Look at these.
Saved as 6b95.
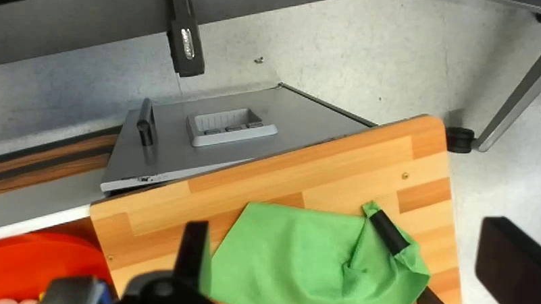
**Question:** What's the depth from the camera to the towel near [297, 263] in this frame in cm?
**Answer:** 53.4 cm

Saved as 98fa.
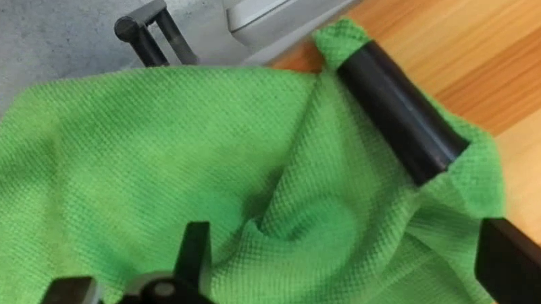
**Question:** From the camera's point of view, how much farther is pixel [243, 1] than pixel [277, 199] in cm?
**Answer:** 11.4 cm

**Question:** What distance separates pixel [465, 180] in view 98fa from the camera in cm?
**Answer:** 17.5 cm

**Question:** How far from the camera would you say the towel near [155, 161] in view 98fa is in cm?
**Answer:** 17.4 cm

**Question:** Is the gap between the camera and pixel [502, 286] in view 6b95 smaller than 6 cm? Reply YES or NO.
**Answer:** NO

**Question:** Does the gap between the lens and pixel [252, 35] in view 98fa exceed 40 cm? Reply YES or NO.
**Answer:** NO

